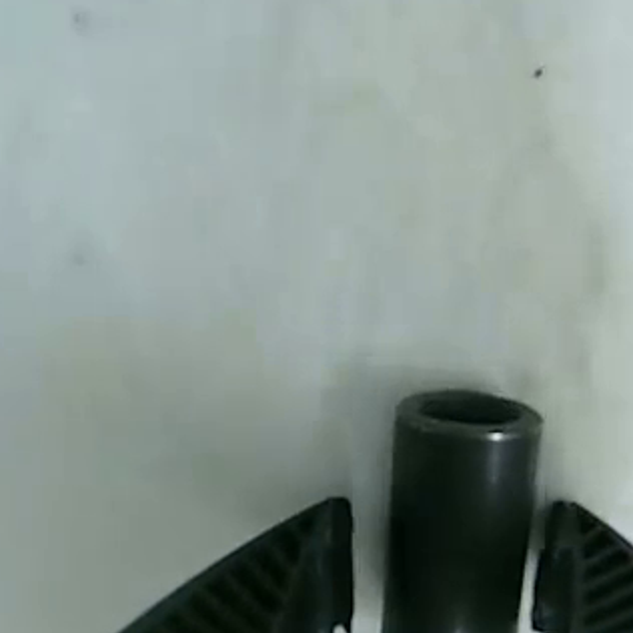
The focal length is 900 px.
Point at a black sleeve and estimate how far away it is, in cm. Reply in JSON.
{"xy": [459, 509], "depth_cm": 11.6}
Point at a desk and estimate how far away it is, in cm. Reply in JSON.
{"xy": [145, 149], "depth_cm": 11.7}
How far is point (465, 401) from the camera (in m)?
0.123
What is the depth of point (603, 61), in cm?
10.9
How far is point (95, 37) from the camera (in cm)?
11.3
